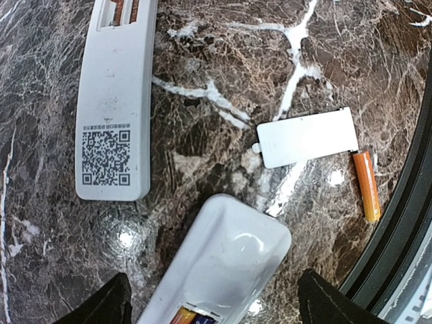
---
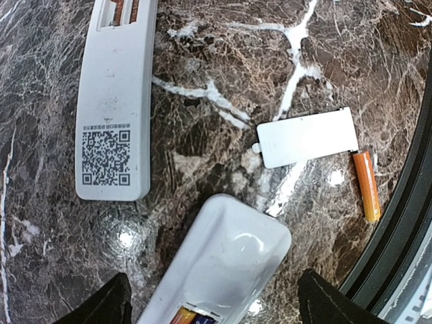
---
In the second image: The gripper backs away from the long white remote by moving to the right.
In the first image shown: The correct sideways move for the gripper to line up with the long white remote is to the left.
